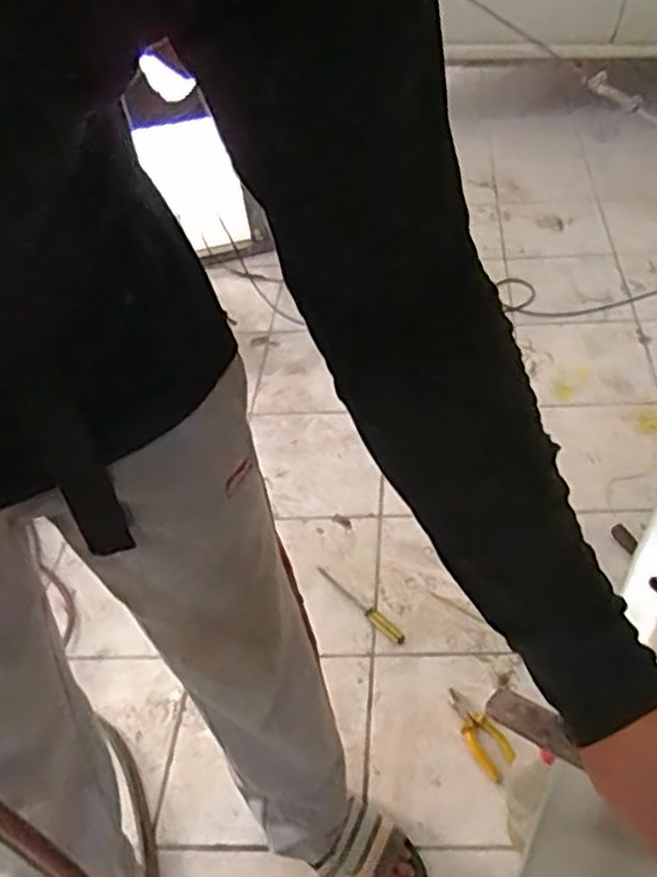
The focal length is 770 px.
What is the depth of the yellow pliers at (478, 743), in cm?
117.2
